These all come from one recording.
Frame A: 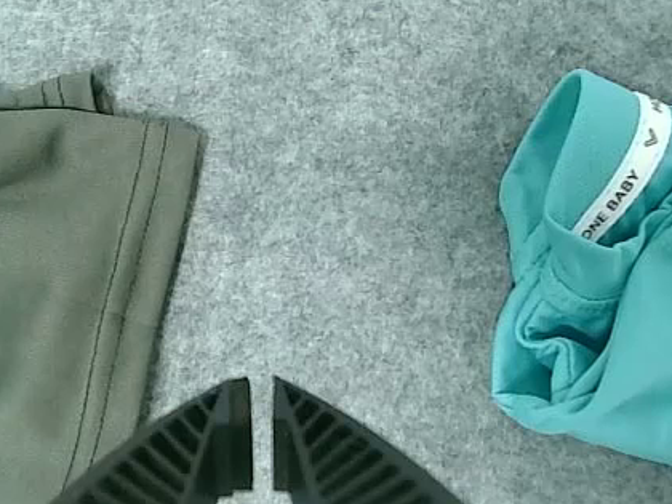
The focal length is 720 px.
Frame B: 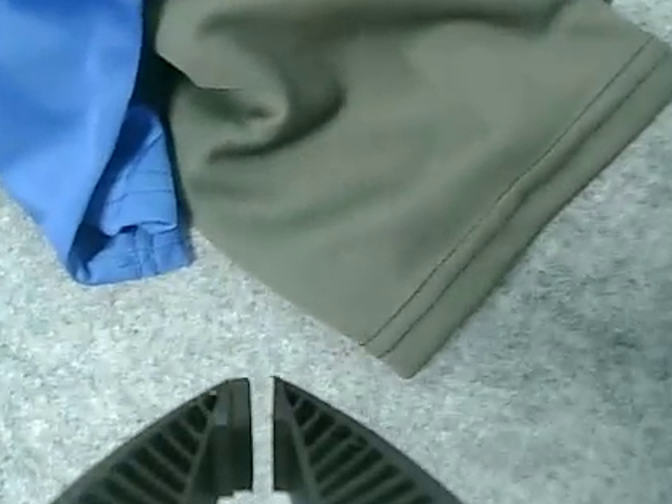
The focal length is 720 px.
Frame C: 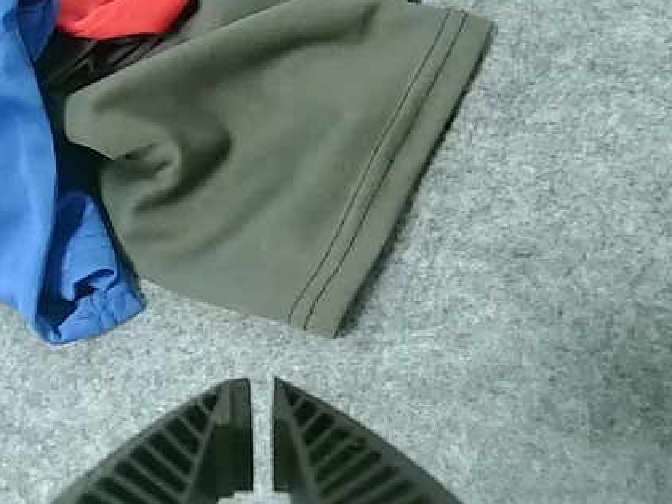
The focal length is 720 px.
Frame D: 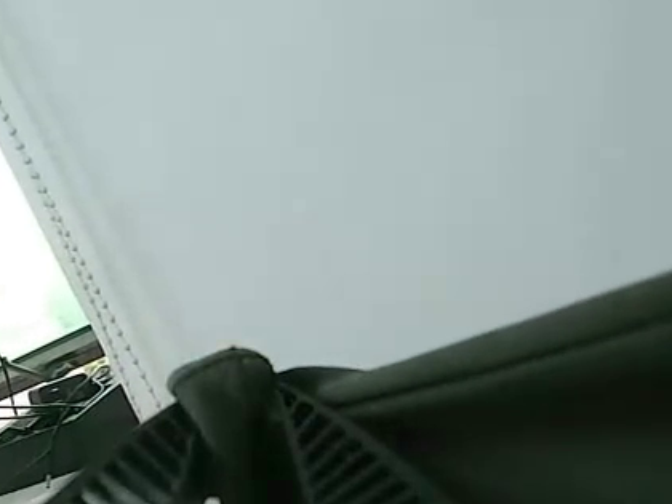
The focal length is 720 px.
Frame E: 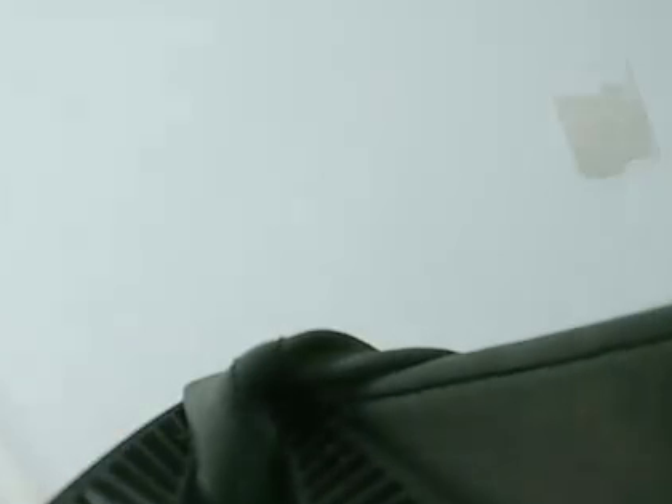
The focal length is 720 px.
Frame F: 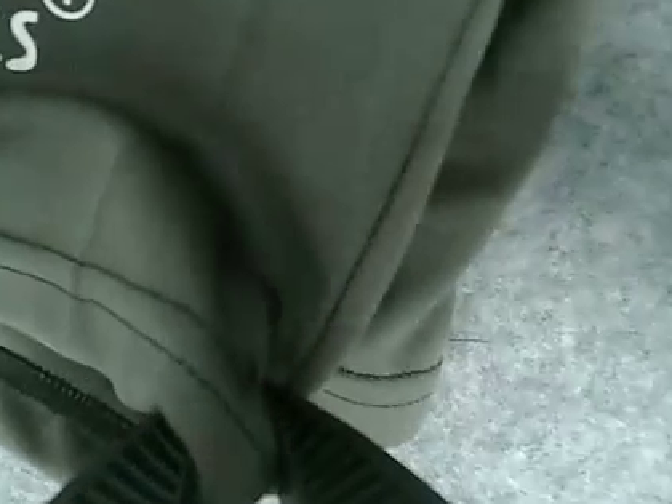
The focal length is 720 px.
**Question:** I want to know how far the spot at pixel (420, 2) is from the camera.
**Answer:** 13.4 cm.

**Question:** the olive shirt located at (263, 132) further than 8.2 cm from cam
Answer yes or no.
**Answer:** Yes.

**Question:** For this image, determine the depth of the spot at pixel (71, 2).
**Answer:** 14.3 cm.

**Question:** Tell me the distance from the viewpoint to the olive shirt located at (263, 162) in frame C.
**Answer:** 29.4 cm.

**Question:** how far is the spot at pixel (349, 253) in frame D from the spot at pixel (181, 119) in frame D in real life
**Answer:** 17.4 cm.

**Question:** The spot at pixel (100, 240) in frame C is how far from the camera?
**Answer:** 29.1 cm.

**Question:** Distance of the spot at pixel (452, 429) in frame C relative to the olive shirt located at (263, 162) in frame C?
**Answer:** 12.7 cm.

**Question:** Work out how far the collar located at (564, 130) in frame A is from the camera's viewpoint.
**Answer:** 22.8 cm.

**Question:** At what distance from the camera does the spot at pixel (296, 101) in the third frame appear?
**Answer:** 29.4 cm.

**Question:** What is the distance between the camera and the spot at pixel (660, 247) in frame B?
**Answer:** 25.3 cm.

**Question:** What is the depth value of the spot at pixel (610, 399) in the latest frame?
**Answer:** 19.6 cm.

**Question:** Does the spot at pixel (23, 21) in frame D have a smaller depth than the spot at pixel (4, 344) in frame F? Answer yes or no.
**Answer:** No.

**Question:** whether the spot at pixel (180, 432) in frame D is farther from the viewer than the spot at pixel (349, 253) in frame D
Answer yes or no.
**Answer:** No.

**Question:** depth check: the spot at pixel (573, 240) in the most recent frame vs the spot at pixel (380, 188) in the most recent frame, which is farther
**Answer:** The spot at pixel (573, 240) in the most recent frame.

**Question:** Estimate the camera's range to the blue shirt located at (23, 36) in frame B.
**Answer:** 22.0 cm.

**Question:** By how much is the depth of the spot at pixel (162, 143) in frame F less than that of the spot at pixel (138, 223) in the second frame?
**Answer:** 9.6 cm.

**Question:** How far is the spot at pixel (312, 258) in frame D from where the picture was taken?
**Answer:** 58.1 cm.

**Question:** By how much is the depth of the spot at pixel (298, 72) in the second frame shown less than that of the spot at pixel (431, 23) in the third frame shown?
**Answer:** 5.5 cm.

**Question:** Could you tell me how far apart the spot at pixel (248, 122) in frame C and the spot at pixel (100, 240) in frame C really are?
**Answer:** 7.8 cm.

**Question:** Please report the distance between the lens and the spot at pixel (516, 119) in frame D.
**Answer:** 53.3 cm.

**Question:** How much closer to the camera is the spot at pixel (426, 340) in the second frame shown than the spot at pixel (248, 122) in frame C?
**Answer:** 5.9 cm.

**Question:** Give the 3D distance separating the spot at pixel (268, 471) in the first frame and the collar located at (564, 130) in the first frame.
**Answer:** 14.6 cm.

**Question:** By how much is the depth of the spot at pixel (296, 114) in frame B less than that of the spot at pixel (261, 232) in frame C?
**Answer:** 4.1 cm.

